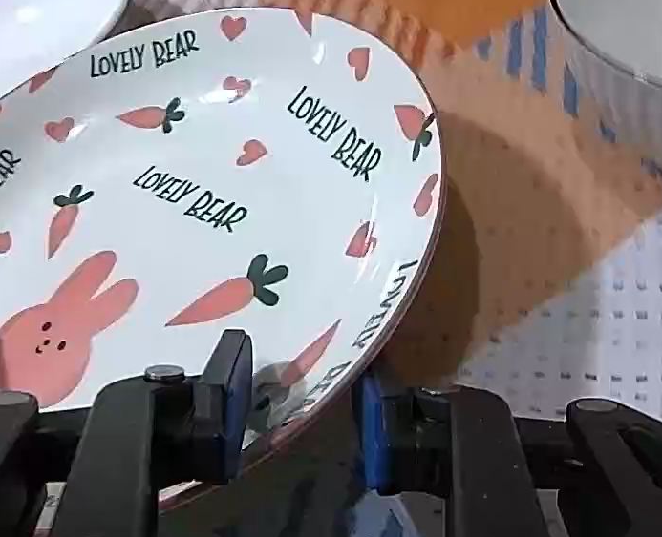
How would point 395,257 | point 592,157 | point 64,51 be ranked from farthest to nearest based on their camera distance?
point 64,51, point 592,157, point 395,257

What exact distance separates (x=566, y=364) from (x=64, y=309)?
0.140m

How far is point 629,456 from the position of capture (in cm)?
7.9

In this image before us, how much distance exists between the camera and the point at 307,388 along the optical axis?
14.2 centimetres

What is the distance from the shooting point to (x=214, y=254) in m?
0.195

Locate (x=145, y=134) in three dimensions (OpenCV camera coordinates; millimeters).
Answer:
(-63, -46, 236)

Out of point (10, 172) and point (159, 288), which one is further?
point (10, 172)

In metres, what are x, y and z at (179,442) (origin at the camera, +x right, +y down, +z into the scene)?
(-0.021, 0.025, 0.097)

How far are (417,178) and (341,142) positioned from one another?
0.042 metres

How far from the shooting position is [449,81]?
273mm

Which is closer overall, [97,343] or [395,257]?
[395,257]

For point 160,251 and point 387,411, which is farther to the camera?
point 160,251

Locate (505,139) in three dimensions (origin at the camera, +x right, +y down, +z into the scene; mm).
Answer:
(61, -44, 242)

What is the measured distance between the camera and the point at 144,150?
23.1 centimetres

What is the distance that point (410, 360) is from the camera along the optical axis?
195mm

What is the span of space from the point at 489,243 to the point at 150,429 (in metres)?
0.150

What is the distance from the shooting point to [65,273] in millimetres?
207

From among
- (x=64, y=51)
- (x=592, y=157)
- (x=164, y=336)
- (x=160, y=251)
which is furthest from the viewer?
(x=64, y=51)

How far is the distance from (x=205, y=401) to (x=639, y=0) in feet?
0.661

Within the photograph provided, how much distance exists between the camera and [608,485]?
7.4 centimetres

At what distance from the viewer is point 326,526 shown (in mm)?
169

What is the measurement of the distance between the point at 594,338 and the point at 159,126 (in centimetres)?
15.5

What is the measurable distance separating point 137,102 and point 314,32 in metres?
0.071
